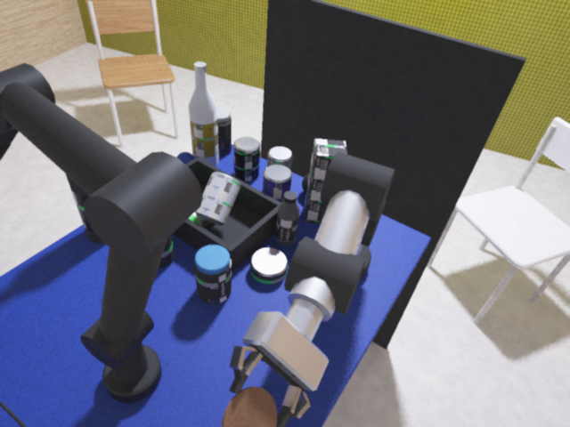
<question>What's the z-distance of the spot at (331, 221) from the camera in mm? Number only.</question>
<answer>741</answer>
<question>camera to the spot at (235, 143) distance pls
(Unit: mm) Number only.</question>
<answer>1136</answer>
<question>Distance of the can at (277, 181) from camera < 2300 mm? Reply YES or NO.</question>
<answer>YES</answer>
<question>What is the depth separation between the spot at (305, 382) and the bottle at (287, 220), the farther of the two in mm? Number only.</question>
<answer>326</answer>
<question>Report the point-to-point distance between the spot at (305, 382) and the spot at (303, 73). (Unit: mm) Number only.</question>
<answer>999</answer>
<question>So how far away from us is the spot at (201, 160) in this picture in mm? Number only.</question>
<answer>1125</answer>
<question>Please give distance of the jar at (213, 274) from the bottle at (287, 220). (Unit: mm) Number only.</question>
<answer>232</answer>
